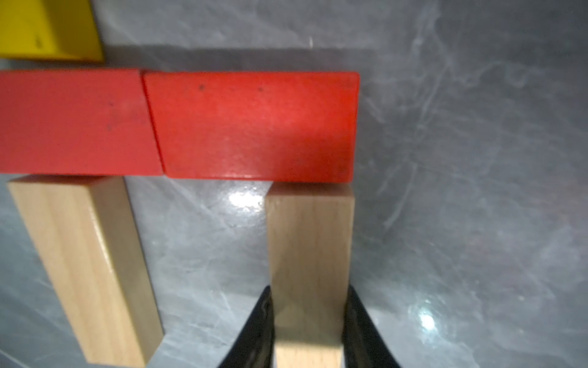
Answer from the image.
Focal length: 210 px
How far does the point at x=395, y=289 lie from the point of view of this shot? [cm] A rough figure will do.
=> It's roughly 9 cm from the lens.
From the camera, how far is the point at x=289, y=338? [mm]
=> Estimated at 84 mm.
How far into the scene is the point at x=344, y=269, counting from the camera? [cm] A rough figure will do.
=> Depth: 7 cm.
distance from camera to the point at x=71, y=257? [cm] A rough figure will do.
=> I'd say 8 cm.
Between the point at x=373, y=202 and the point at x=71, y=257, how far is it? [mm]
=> Around 120 mm.
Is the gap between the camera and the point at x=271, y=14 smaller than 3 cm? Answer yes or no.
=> No.
